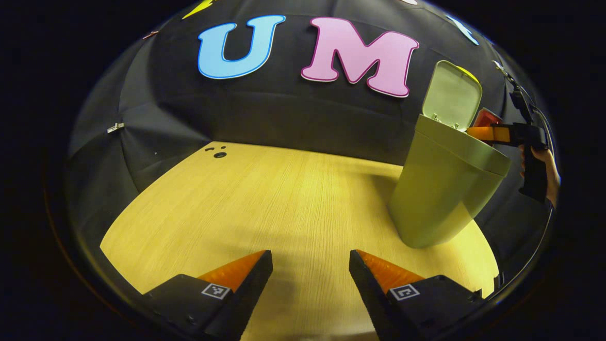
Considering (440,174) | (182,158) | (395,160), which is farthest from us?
(182,158)

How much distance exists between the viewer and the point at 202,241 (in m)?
0.27

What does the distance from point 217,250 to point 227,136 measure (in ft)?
1.78

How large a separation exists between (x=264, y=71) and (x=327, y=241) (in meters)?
0.58

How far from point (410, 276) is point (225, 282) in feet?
0.42

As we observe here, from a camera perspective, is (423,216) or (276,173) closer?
(423,216)

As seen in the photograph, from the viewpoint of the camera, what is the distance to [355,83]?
44.2 centimetres

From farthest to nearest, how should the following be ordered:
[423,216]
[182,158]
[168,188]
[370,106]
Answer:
[182,158]
[370,106]
[168,188]
[423,216]

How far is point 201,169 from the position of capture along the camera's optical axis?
50.4cm

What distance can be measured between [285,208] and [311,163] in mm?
267

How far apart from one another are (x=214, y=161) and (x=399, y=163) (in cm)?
72.8

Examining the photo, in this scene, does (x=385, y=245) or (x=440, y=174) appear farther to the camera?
(x=385, y=245)

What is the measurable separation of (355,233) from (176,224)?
1.380 ft

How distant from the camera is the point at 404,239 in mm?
294

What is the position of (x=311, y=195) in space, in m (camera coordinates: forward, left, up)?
(0.440, -0.022, -0.077)

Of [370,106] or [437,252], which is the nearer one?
[437,252]

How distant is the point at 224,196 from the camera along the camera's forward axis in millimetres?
400

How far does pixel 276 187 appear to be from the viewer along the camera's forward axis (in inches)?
18.15

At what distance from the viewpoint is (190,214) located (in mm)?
322

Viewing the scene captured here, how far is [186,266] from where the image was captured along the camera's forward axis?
0.658 feet

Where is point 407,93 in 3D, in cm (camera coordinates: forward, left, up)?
(41.7, -34.2, 30.4)

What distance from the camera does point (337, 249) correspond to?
0.944 feet

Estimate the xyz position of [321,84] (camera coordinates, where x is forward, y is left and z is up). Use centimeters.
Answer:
(46.5, -5.4, 31.4)
